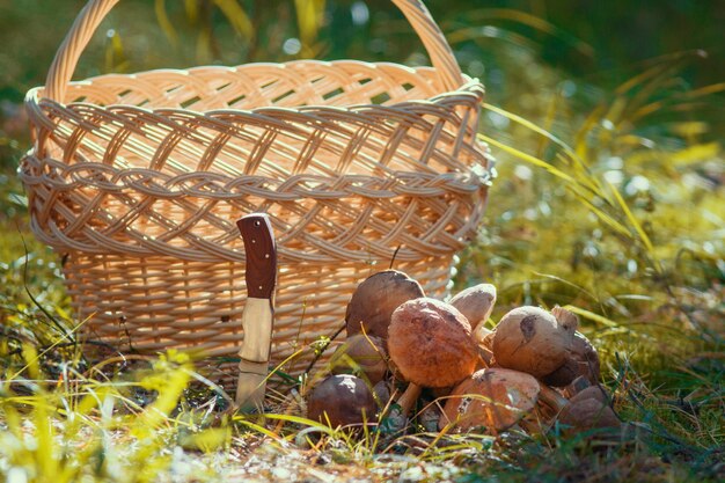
the mushroom at [430, 346] - width	6.7 cm
the wooden knife handle at [258, 255] grip opening	2.2 cm
larger_object the brown mushroom cap at [491, 400] vs the basket rim	the basket rim
